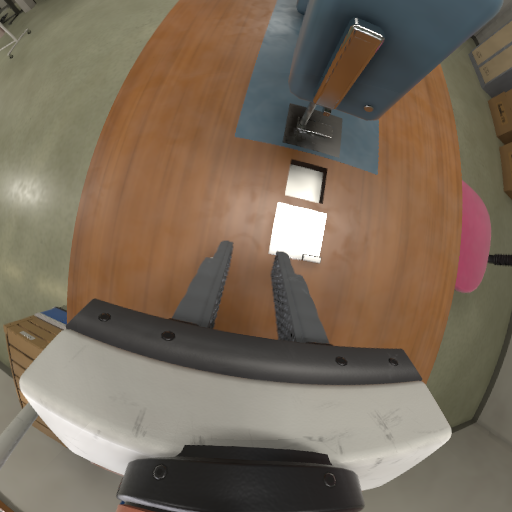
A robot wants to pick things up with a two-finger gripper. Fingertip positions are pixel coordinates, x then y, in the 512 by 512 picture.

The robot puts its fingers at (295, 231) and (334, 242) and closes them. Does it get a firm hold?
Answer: No

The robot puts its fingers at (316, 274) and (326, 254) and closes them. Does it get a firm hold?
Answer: No

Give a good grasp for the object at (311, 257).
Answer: [[305, 272], [313, 244]]

